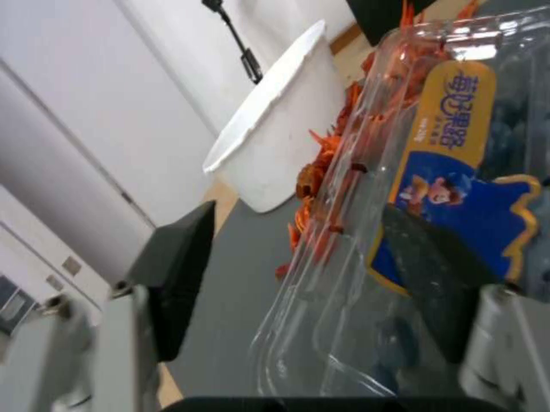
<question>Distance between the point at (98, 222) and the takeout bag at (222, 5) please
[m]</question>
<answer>Not found.</answer>
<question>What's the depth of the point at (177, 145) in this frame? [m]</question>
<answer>1.178</answer>
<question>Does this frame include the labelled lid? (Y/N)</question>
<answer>Y.</answer>
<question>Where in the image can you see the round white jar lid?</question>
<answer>No round white jar lid in view.</answer>
